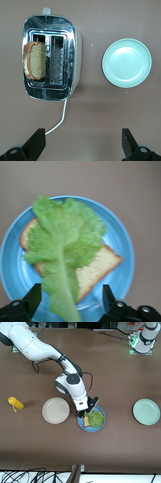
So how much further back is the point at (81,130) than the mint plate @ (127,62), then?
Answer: 87mm
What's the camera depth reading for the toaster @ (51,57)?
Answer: 386mm
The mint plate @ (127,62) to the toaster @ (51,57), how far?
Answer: 313mm
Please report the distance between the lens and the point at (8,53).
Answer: 585mm
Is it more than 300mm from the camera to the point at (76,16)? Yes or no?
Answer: Yes
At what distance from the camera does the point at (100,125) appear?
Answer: 599mm
